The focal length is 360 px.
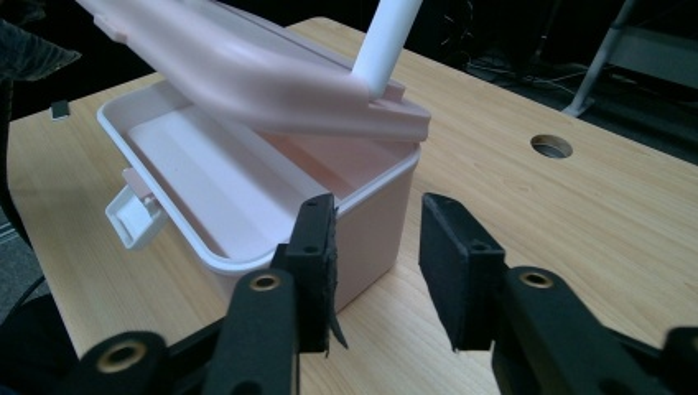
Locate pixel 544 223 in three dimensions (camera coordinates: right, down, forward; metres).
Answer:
(0.199, 0.026, 0.361)

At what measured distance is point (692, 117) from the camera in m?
1.595

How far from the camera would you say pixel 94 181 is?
41.3 cm

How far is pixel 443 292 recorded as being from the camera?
8.3cm

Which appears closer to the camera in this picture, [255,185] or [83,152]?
[255,185]

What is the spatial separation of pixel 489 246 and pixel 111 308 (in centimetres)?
33.6

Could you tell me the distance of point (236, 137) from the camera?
11.50 inches

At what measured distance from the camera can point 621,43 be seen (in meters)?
1.393

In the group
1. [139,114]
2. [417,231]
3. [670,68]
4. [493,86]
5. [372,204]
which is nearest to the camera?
[372,204]

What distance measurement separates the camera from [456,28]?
6.008 ft

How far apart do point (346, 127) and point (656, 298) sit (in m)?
0.315

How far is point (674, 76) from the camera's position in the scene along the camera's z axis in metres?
1.332

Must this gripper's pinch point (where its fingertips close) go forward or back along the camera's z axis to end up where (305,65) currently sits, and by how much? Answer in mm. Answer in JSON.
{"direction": "forward", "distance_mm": 38}

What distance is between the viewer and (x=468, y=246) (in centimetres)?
7.2

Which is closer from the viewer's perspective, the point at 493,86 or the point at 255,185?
the point at 255,185

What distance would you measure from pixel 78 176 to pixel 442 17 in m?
1.655

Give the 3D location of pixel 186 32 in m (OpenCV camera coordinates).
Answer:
(-0.070, -0.071, 0.153)

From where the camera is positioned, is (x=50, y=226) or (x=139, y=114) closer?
(x=139, y=114)

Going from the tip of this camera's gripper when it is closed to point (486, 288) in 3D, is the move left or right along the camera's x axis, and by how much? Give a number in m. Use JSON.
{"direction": "right", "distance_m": 0.019}

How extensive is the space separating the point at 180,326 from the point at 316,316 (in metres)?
0.264

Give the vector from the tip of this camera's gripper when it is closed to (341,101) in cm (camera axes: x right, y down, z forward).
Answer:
(-1.2, -5.1, 5.4)

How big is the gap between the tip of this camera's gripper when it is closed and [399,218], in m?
0.163

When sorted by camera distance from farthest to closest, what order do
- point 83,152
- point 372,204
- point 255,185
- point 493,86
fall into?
point 493,86 → point 83,152 → point 255,185 → point 372,204

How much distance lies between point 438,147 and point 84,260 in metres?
0.398

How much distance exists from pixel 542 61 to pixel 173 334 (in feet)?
7.325

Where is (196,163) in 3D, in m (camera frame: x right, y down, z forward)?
(-0.115, -0.025, 0.270)

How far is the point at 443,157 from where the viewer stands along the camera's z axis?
0.435 m
